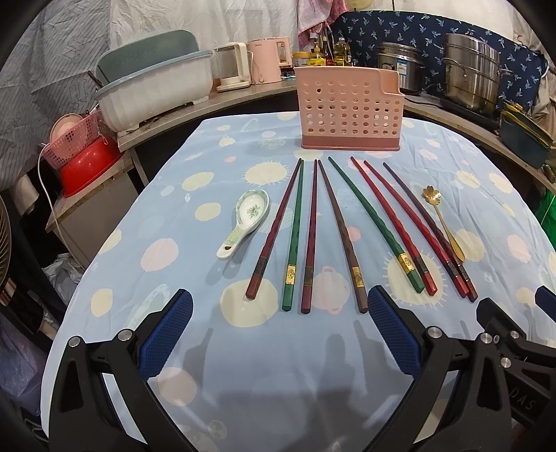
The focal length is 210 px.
Depth reading at the point at [124, 89]? A rough figure will do.
=> 39 cm
I'm trying to figure out if the point at [314, 102] or the point at [267, 220] is closer to the camera. Which?
=> The point at [267, 220]
Which object, the point at [187, 273] or the point at [163, 140], has more distance to the camera?
=> The point at [163, 140]
Let me know the depth of the point at [386, 374]. A rough figure will do.
=> 10 cm
What is the depth value of the point at [372, 167]? A rough figure will do.
=> 29 cm
